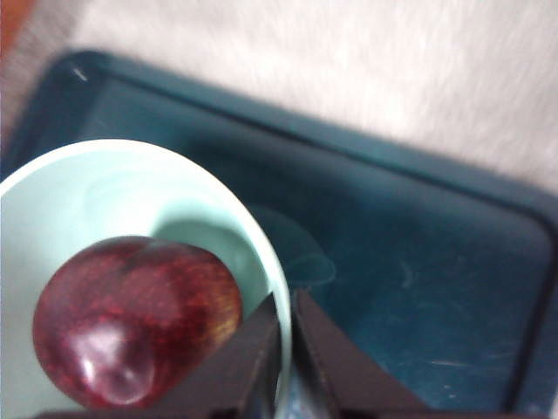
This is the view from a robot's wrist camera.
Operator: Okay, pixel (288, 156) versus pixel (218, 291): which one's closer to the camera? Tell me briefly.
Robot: Pixel (218, 291), by the look of it.
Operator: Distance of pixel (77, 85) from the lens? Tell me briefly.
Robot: Close to 20.5 centimetres.
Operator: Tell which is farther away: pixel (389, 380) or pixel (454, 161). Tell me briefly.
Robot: I think pixel (454, 161).
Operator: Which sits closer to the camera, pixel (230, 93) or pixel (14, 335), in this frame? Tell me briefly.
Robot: Pixel (14, 335) is in front.
